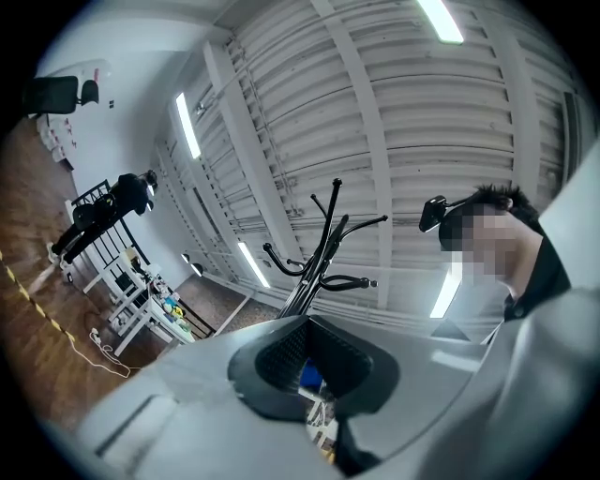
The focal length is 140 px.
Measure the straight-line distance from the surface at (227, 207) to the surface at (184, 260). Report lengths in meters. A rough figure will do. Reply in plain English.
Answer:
Straight line: 4.7 m.
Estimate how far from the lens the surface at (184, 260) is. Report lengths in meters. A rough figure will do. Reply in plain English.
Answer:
5.3 m.
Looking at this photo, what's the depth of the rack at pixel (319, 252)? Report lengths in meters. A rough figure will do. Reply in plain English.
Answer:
The depth is 0.3 m.
